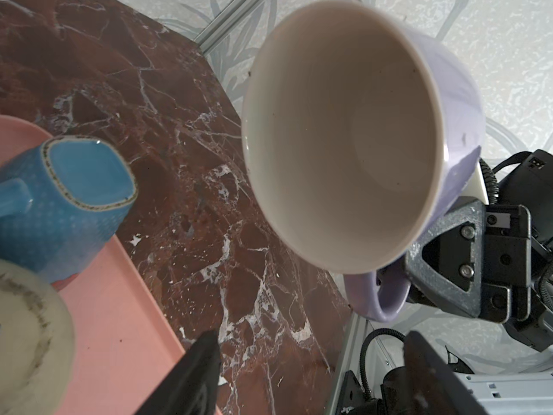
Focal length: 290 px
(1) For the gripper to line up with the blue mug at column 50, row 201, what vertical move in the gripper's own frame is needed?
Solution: 0.9 cm up
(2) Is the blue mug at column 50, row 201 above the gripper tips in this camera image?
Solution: yes
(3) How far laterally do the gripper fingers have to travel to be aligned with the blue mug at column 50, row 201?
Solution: 14.0 cm left
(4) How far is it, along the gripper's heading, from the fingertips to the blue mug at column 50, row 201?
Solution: 7.5 cm
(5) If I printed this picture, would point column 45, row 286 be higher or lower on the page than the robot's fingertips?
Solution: higher
